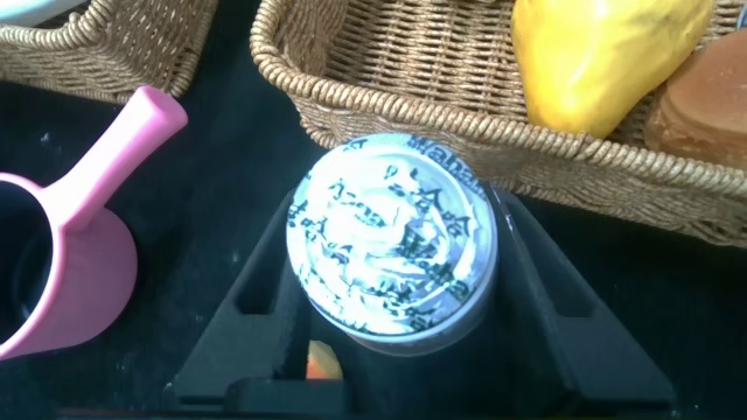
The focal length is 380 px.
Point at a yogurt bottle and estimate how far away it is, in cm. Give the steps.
Position in the image: (392, 232)
Endpoints: (287, 244), (497, 244)
Size in the image = 497 - 287 = 210 px
Real size ≈ 5.1 cm
Depth = focal length * real size / size in the image = 380 * 5.1 / 210 = 9.2 cm
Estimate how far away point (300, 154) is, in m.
0.213
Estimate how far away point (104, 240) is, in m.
0.190
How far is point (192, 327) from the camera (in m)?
0.203
